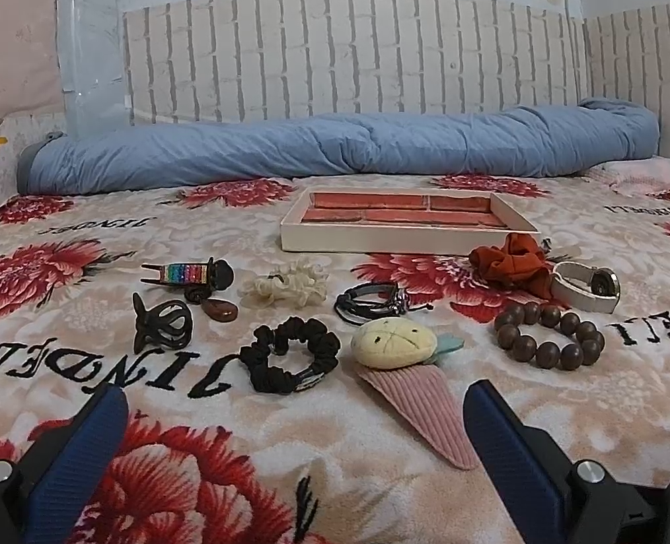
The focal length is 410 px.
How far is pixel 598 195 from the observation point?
0.860 m

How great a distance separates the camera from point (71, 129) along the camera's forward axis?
118.8 centimetres

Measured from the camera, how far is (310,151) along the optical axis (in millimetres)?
973

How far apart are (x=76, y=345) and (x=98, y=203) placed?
72.1 cm

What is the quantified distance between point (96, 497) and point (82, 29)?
1597 millimetres

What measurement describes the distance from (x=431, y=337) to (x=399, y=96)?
1293mm

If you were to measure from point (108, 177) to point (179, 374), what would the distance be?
0.879 m

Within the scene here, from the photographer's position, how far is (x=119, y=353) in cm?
28.9

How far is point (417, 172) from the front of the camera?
100.9cm

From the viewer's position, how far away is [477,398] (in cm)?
10.7

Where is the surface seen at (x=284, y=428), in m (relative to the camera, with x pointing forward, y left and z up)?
(0.222, 0.028, -0.090)

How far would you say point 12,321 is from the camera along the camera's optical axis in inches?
12.58

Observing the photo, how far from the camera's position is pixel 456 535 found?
14.5 cm

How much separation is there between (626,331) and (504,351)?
13.6 cm

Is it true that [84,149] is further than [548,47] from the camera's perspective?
No

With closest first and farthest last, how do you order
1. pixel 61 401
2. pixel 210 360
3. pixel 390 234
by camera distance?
1. pixel 61 401
2. pixel 210 360
3. pixel 390 234

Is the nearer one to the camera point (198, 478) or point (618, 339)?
point (198, 478)

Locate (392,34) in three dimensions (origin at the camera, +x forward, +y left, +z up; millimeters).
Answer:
(1262, -221, 837)

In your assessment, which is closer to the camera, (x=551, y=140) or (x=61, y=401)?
(x=61, y=401)

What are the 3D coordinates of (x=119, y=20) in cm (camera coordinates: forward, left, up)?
(111.7, 75.0, 92.0)

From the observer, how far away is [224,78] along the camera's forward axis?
1266 mm

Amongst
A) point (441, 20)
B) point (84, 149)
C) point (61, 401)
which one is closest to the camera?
point (61, 401)

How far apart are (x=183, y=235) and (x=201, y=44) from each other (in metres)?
1.007
